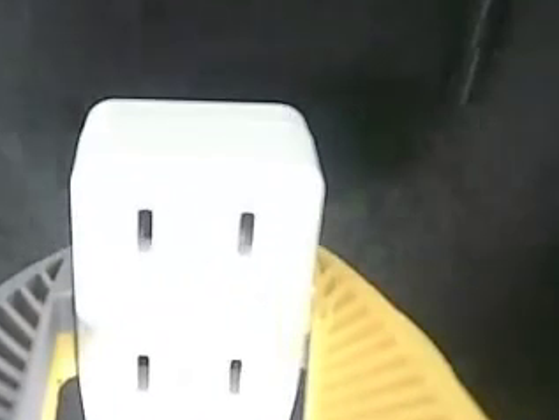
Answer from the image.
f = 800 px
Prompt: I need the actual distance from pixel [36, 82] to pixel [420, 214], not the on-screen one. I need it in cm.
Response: approximately 7.1 centimetres

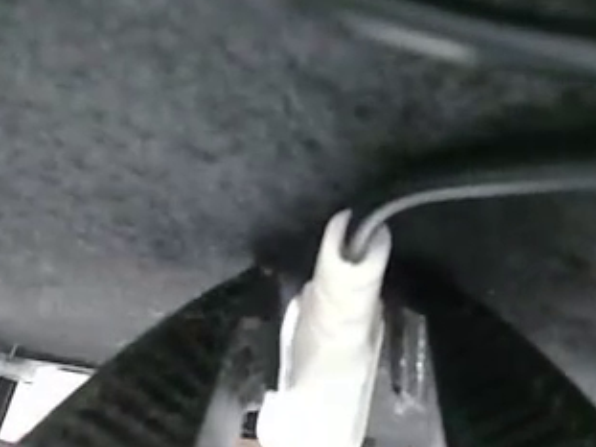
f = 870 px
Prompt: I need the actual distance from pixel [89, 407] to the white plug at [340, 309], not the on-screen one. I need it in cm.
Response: approximately 3.2 centimetres

